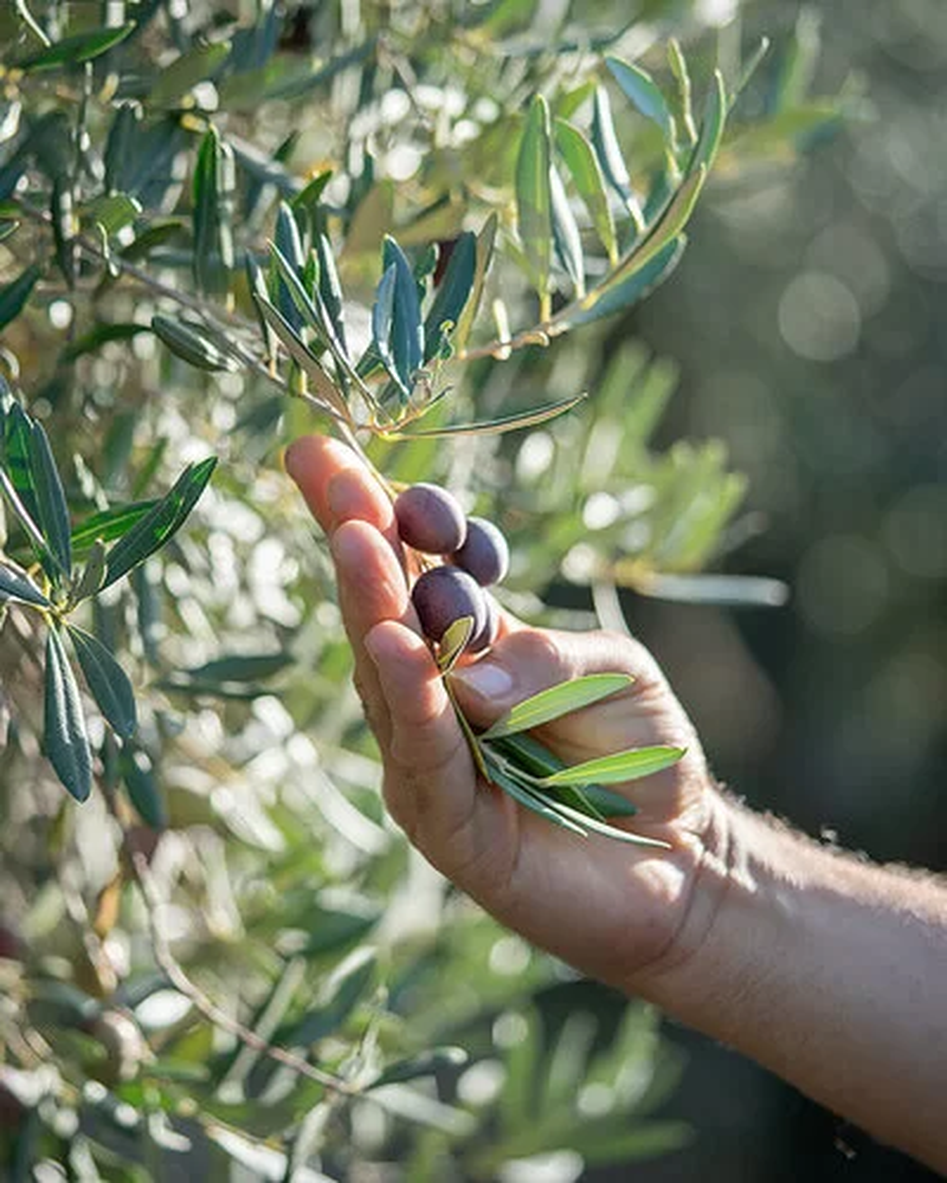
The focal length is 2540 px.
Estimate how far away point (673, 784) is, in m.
0.741
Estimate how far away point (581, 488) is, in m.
0.862
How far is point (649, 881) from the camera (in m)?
0.742
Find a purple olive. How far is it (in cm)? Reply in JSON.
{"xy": [448, 602], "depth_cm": 63.9}
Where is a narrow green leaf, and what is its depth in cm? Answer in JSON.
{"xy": [536, 195], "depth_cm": 66.4}
